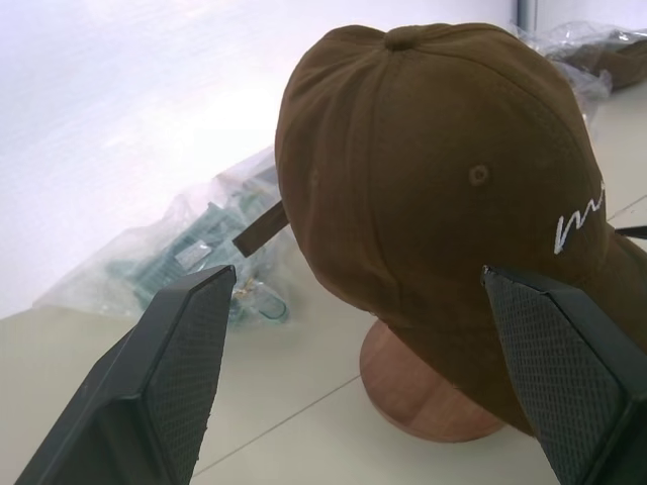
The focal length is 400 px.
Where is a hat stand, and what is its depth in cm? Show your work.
Pixel: (424, 389)
Endpoints: (361, 351), (468, 440)
Size in the image = √((468 − 361)² + (440 − 351)²) = 139 px
Physical size ≈ 11.0 cm
Distance = focal length × physical size ÷ size in the image = 400 × 11.0 ÷ 139 = 31.7 cm
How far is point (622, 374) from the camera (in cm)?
6.1
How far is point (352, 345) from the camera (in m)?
0.379
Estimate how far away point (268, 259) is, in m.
0.459
